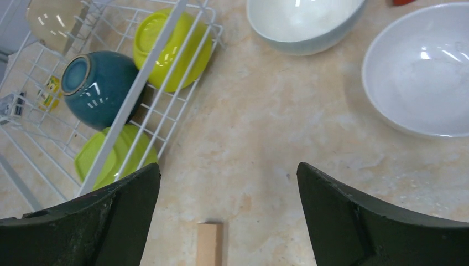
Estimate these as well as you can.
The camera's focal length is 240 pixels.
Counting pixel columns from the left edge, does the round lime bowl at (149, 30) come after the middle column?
no

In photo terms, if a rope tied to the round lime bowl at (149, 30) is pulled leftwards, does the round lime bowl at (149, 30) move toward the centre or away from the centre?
away from the centre

